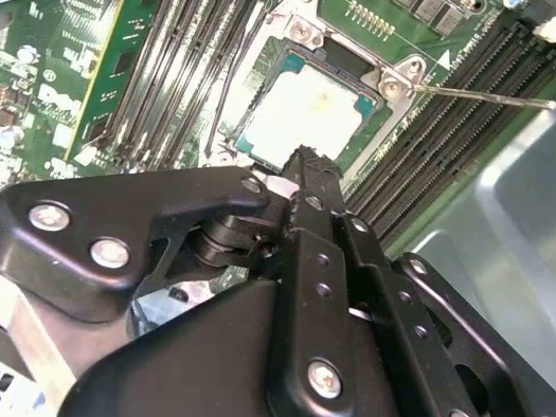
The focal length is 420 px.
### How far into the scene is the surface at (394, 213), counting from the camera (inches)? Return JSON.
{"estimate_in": 8.8}

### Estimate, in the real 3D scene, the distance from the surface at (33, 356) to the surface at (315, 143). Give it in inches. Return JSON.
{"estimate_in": 5.9}

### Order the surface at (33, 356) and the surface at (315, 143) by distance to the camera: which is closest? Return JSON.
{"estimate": "surface at (33, 356)"}

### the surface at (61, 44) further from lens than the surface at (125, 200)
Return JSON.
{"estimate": true}

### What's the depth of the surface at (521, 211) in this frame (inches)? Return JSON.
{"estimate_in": 7.1}

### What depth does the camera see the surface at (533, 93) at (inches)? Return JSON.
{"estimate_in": 7.2}

